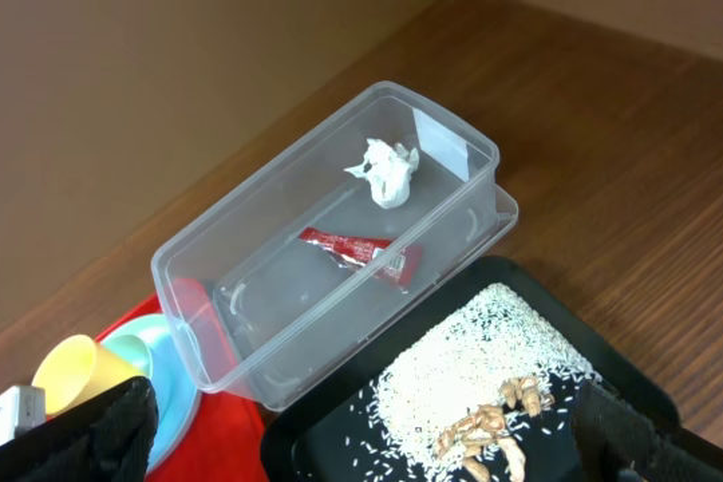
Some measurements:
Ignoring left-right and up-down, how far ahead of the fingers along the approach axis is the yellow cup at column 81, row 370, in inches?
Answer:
9.4
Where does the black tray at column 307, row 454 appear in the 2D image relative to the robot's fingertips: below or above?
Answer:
Below
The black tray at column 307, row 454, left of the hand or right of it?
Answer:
left
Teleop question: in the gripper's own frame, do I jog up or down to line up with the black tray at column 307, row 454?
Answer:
down
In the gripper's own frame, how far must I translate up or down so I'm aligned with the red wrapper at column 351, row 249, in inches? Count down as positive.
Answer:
5.0
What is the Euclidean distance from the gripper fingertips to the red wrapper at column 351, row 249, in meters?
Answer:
0.364
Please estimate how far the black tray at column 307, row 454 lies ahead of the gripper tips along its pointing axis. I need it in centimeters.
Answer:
19.5
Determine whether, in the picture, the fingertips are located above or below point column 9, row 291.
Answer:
Below
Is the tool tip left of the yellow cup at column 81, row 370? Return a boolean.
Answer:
False
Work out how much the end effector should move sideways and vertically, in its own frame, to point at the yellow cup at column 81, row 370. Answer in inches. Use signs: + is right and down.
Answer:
(-10.4, 8.1)
